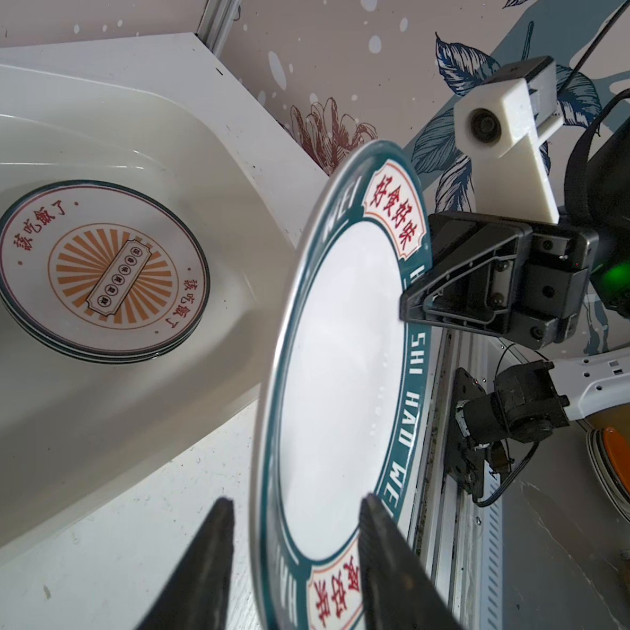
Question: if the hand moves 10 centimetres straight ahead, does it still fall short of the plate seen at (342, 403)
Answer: no

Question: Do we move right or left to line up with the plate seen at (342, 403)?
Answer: For the plate seen at (342, 403), it's right.

